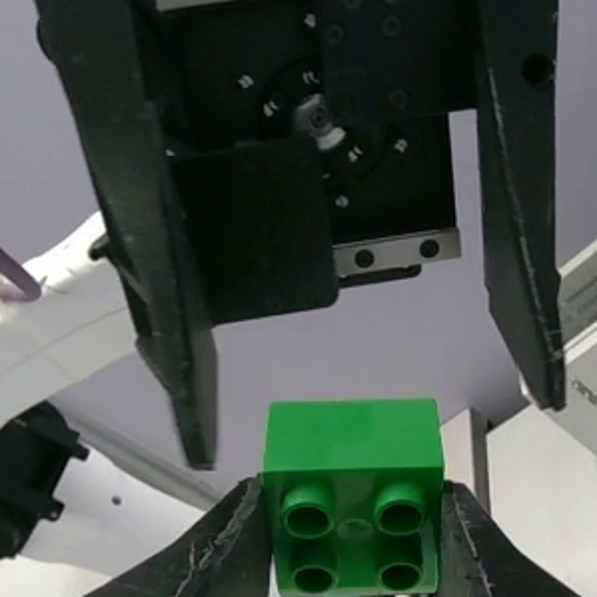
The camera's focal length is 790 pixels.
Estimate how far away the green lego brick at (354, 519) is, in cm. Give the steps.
True size ≈ 3.7 cm
Opposite edges: (351, 400), (356, 595)
Size in pixels = √((356 − 351)² + (595 − 400)²) = 195 px
Distance = focal length × true size ÷ size in pixels = 790 × 3.7 ÷ 195 = 15.0 cm
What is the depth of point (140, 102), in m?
0.174
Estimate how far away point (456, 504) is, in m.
0.126
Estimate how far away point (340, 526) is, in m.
0.140
